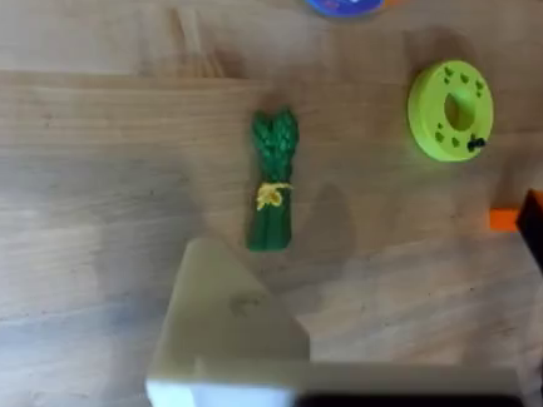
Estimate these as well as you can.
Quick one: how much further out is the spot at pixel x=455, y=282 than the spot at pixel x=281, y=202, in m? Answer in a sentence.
The depth offset of the spot at pixel x=455, y=282 relative to the spot at pixel x=281, y=202 is 0.09 m.
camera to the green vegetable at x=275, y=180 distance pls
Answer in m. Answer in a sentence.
The green vegetable at x=275, y=180 appears at a camera distance of 0.32 m.
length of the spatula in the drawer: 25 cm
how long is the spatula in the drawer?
the spatula in the drawer is 25 cm long.
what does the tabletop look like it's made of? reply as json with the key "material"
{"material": "wood"}
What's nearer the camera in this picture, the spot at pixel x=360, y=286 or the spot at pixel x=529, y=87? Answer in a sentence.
Of the spot at pixel x=360, y=286 and the spot at pixel x=529, y=87, the camera is closer to the spot at pixel x=360, y=286.
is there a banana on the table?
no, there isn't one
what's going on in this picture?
a gripper is over a wooden table with a toy bunch of asparagus, a lime green ring and a few partly visible colorful items near the edges.
